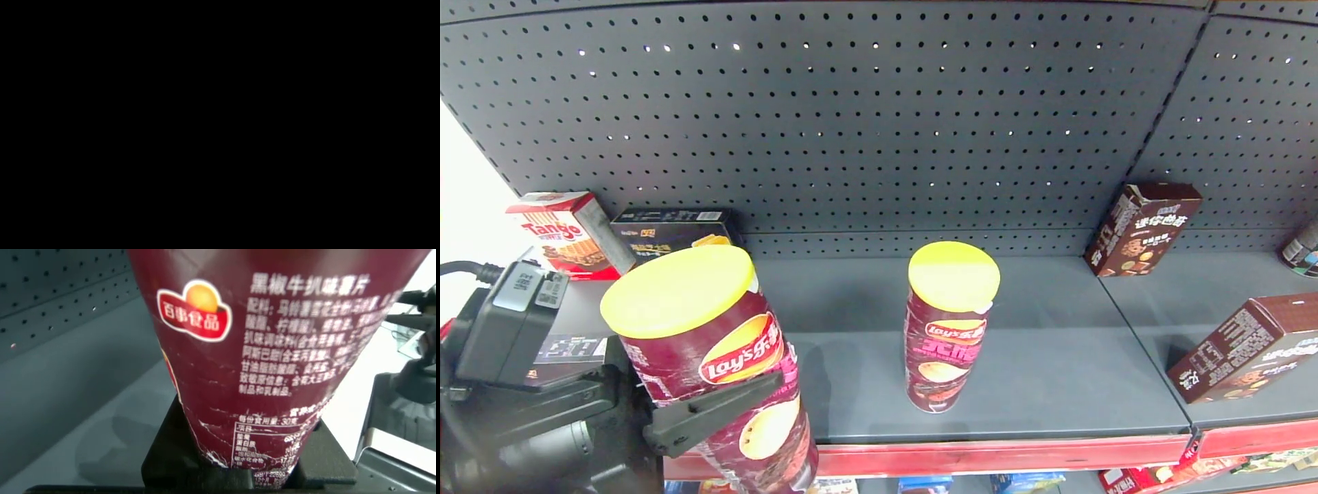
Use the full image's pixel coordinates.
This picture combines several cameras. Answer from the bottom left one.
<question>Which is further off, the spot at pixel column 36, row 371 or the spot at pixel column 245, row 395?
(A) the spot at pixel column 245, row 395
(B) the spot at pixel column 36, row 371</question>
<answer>(B)</answer>
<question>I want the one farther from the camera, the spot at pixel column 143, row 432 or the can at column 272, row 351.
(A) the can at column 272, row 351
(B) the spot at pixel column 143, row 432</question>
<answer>(B)</answer>
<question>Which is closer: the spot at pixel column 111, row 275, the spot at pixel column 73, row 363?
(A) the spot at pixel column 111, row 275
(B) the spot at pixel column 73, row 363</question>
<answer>(B)</answer>
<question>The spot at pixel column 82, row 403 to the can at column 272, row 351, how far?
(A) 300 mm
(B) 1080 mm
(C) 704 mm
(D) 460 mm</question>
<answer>(A)</answer>
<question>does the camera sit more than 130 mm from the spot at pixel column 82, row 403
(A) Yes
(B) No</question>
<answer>(A)</answer>
